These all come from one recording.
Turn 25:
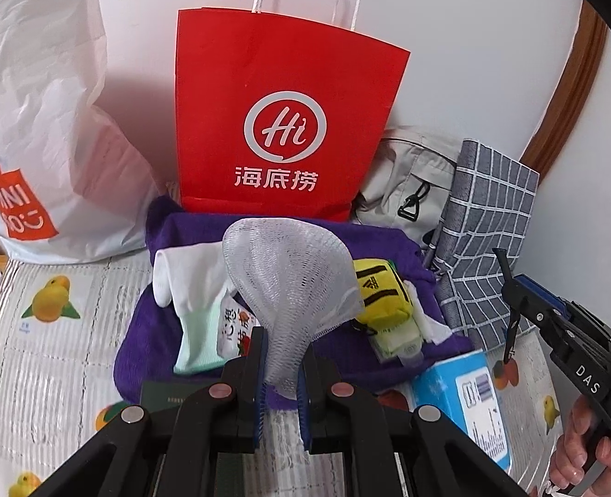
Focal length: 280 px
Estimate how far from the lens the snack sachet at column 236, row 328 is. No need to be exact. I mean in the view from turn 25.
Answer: 0.25 meters
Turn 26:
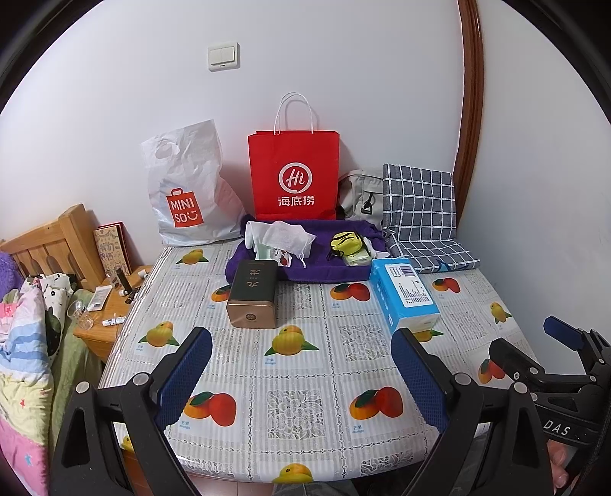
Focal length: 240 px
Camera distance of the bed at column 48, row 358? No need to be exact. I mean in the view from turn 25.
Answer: 0.19 meters
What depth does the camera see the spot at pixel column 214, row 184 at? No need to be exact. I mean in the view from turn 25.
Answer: 0.32 meters
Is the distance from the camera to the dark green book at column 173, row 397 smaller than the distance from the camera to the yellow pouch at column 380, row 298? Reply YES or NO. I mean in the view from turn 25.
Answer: YES
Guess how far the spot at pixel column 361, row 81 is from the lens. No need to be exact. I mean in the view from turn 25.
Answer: 0.25 meters
